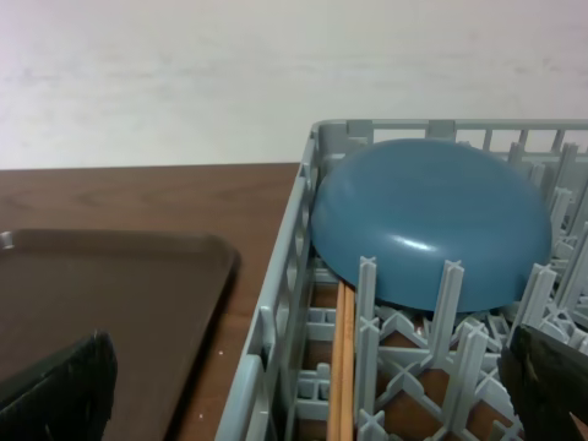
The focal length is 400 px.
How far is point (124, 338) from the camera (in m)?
0.320
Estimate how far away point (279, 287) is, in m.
0.228
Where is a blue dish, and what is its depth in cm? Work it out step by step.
Pixel: (429, 221)
Opposite edges: (316, 194), (549, 257)
Span in pixels = √((549 − 316)² + (257 − 194)²) = 241 px
Physical span ≈ 18.0 cm
Depth = focal length × physical span ÷ span in pixels = 400 × 18.0 ÷ 241 = 29.9 cm
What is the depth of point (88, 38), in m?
0.528
